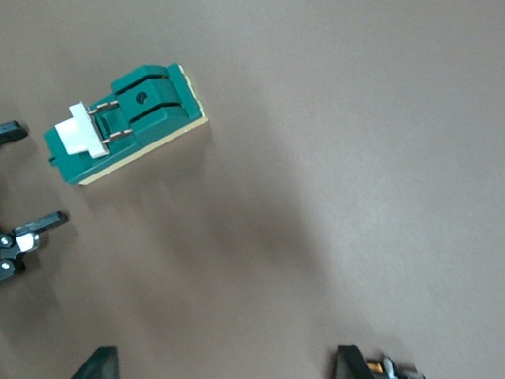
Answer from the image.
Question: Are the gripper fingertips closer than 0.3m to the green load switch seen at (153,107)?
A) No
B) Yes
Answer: B

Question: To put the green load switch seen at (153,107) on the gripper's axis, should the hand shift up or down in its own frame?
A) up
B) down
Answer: A

